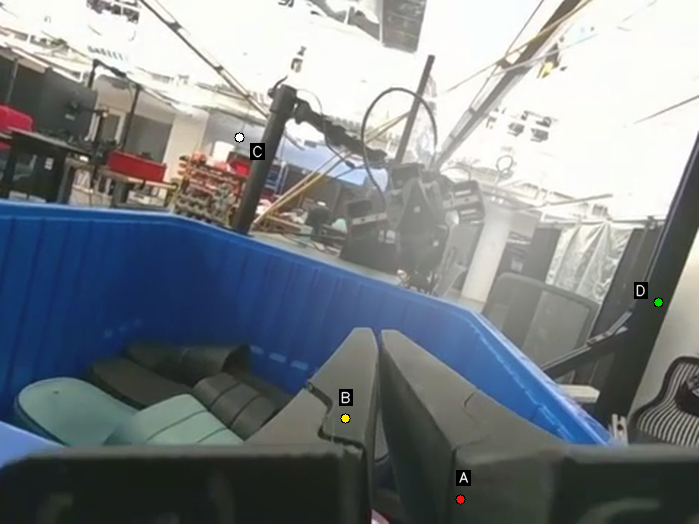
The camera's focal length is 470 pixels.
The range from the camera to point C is 490.9 centimetres.
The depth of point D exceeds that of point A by 63.4 centimetres.
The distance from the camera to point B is 6.4 centimetres.
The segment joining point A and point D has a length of 76.9 centimetres.
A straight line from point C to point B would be 515.2 centimetres long.
